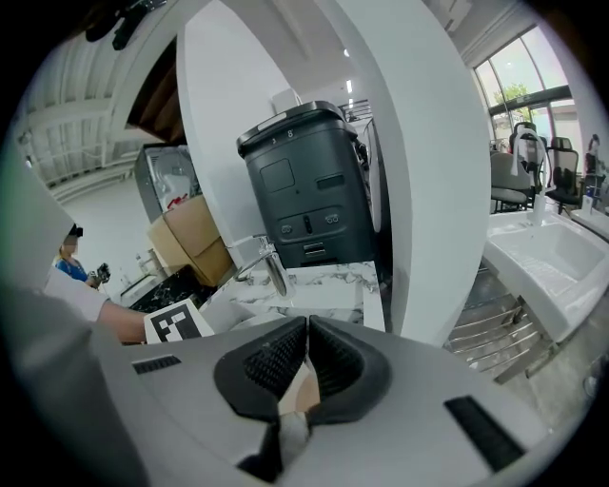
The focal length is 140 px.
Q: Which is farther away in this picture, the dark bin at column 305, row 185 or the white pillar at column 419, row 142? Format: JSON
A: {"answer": "dark bin"}
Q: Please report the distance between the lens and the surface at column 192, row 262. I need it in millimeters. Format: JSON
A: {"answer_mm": 659}
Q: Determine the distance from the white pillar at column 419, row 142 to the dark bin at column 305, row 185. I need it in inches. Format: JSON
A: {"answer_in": 18.5}
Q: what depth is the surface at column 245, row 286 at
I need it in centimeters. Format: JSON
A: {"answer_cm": 47.0}
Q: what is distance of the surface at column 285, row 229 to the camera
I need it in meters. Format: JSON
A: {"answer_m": 0.728}
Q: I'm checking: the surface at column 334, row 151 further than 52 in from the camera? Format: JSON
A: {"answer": false}
